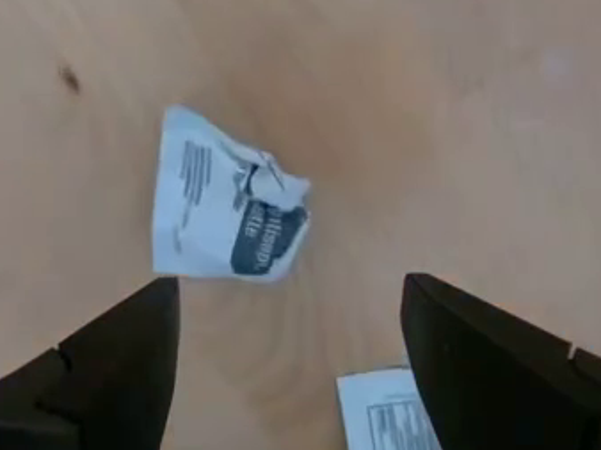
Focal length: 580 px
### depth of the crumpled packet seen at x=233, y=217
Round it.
Somewhere near 16cm.

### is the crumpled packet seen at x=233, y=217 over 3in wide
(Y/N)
N

